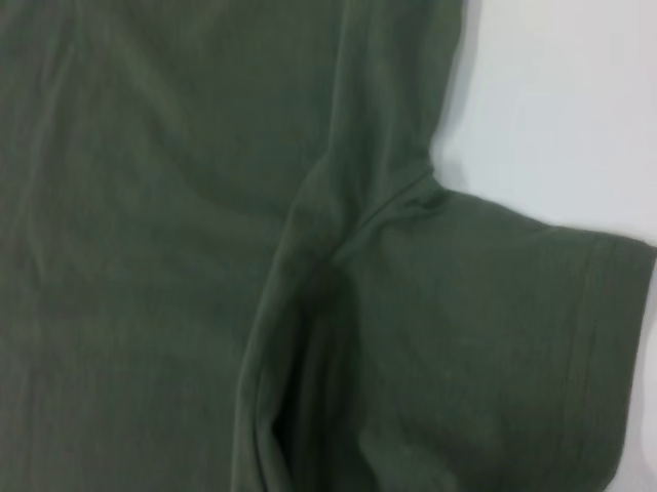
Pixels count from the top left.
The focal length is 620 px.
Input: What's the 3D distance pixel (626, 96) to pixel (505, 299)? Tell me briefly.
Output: approx 91 millimeters
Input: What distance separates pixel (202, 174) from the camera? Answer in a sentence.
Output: It's 307 millimeters away.
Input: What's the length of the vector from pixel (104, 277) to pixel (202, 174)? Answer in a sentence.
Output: It comes to 71 millimeters.
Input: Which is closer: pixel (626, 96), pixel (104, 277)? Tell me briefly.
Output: pixel (626, 96)
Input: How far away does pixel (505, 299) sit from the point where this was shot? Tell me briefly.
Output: Depth: 229 millimeters.
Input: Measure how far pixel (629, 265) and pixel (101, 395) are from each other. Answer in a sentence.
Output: I get 229 millimeters.
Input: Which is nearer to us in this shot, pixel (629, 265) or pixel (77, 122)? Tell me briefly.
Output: pixel (629, 265)
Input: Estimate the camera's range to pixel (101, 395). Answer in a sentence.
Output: I'd estimate 289 millimeters.
